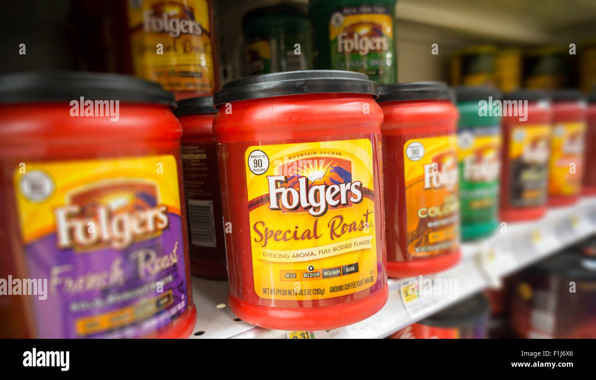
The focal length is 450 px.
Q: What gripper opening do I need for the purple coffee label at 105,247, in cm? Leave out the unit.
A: 8.6
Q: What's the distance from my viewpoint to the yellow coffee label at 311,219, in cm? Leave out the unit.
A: 25.9
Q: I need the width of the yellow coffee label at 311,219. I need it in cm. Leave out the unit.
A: 7.2
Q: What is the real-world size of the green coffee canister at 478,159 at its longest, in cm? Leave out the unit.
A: 13.9
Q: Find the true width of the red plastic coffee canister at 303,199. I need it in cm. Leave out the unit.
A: 9.2
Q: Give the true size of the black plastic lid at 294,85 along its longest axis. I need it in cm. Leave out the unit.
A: 9.0
